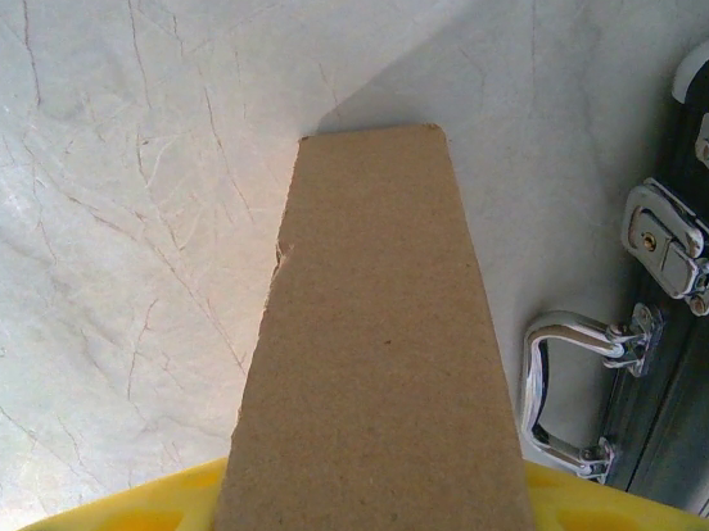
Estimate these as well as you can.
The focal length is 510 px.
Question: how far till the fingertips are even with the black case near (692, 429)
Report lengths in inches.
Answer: 2.7 in along the approach axis.

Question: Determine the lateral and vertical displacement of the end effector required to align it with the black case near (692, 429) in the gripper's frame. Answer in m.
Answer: Shift 0.114 m to the right and 0.048 m down.

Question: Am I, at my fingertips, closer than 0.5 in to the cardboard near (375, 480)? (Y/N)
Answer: N

